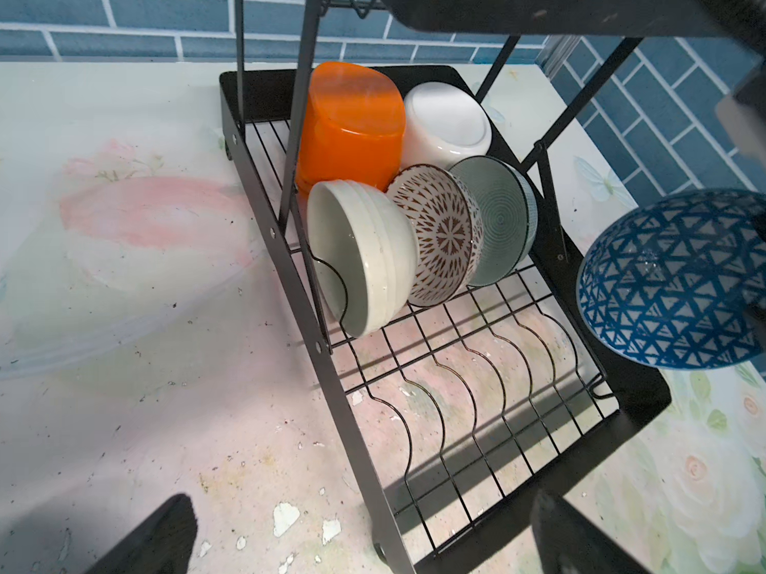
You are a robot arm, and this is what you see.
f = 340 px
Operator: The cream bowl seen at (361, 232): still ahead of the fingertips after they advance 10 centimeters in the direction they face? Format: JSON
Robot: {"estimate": true}
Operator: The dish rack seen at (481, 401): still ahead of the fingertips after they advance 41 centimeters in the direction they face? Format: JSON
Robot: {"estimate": false}
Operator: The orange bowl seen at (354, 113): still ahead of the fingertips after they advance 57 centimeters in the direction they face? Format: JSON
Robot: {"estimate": false}
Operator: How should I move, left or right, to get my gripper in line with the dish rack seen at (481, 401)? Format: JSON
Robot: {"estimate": "right"}
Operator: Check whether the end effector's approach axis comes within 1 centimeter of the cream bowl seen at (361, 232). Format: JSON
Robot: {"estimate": false}
